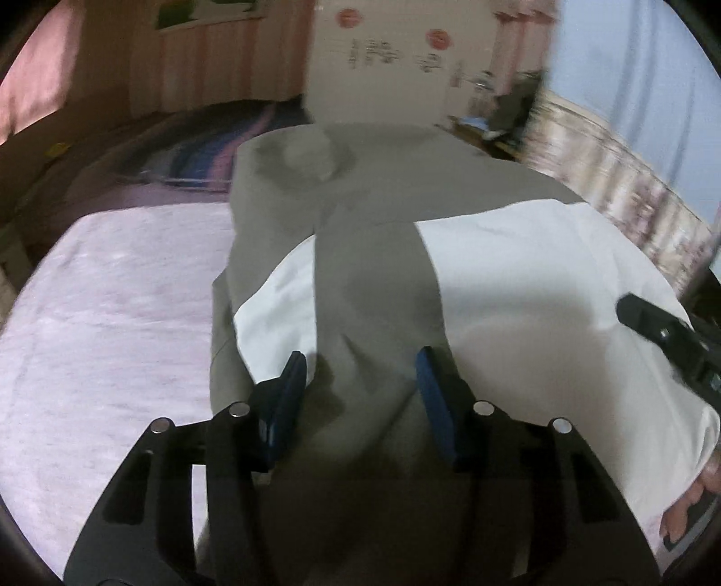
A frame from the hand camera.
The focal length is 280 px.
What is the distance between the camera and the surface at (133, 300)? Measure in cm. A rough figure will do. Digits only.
18
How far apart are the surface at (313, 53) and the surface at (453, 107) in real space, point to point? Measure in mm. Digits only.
1304
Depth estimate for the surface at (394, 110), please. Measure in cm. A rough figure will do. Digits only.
203
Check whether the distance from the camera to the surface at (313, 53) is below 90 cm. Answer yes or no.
no
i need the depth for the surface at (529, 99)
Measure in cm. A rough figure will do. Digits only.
101
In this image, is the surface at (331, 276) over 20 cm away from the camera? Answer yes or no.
no
